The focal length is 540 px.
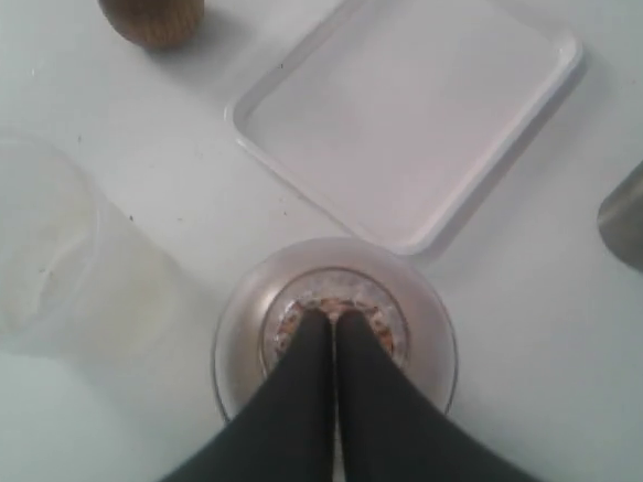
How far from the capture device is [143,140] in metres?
0.394

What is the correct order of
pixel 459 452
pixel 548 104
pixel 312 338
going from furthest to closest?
1. pixel 548 104
2. pixel 312 338
3. pixel 459 452

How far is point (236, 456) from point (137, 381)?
0.299 meters

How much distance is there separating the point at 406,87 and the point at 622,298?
8.14 inches

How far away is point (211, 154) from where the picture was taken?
390 mm

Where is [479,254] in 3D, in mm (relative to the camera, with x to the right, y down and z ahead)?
(106, 9, 368)

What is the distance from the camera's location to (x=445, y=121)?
1.300 ft

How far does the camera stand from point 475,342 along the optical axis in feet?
1.146

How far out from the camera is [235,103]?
0.393 m

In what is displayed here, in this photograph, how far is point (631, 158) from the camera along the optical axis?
1.280 feet

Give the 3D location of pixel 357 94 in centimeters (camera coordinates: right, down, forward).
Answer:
(2.7, -11.0, 40.4)

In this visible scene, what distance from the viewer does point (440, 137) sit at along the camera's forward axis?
15.42 inches

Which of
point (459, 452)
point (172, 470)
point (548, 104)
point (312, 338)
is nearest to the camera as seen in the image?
point (459, 452)

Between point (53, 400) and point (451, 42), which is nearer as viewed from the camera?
point (53, 400)

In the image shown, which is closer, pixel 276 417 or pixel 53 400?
pixel 276 417

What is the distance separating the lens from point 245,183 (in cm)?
38.3

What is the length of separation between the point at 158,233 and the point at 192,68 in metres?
0.134

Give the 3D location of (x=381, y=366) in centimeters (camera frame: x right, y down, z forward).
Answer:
(1.0, 2.1, 9.2)

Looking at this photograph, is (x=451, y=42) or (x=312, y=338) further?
(x=451, y=42)

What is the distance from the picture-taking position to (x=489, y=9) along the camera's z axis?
1.405 ft

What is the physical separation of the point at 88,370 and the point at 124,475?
6.7 cm

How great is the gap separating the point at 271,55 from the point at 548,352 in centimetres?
28.8

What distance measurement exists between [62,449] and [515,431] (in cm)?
27.0
